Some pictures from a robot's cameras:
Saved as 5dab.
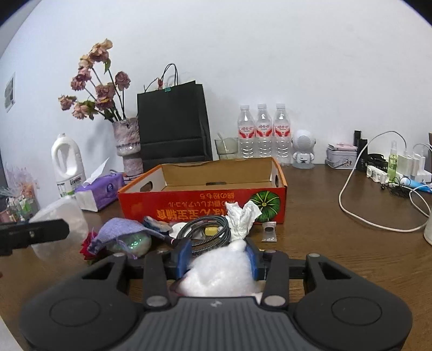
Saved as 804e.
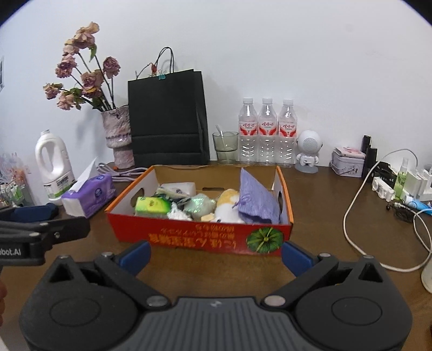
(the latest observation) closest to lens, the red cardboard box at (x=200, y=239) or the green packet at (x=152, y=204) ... The red cardboard box.
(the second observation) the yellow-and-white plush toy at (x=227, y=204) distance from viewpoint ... 36.8 cm.
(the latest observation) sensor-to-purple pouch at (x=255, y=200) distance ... 34.8 cm.
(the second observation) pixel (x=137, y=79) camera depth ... 55.0 cm.
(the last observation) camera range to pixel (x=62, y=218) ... 44.7 cm.
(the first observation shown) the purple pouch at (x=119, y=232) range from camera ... 26.0 cm.
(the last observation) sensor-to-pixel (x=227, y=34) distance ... 50.8 cm.
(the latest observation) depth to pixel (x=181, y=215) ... 35.9 cm.
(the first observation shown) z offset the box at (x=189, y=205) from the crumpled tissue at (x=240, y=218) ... 6.9 cm.
